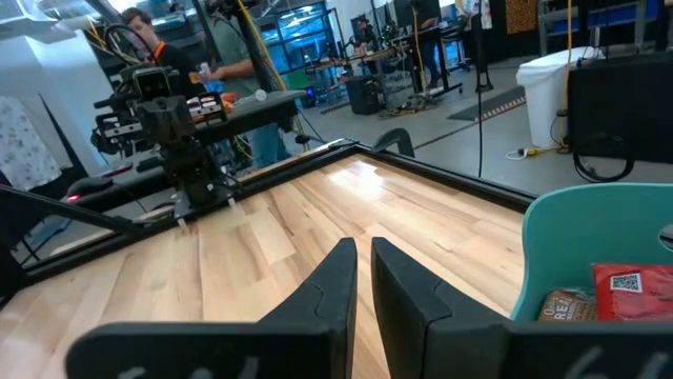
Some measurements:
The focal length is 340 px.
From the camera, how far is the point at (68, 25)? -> Roughly 442.3 cm from the viewpoint.
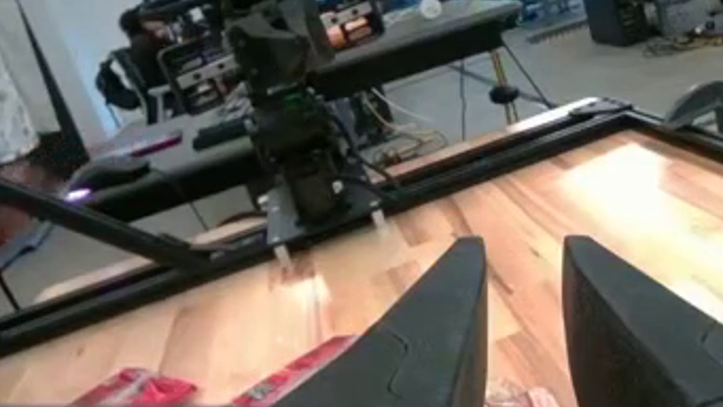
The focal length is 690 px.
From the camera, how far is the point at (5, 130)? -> Roughly 558.3 cm from the viewpoint.
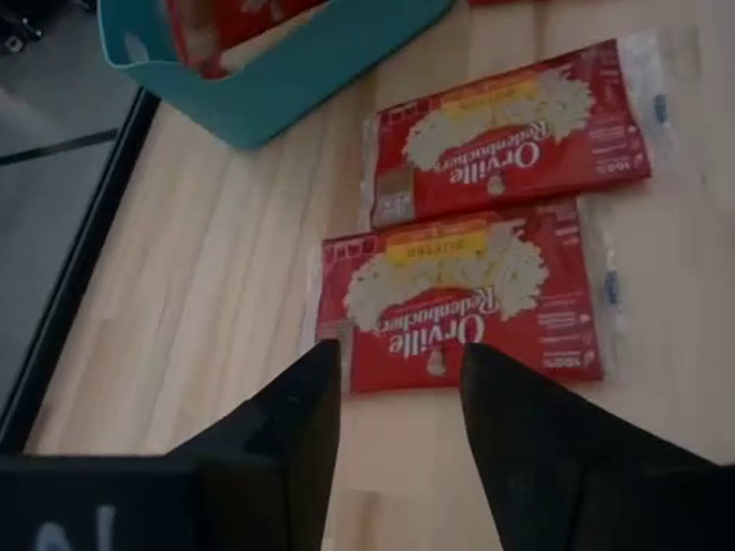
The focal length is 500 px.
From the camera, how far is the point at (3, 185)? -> Roughly 240.3 cm from the viewpoint.
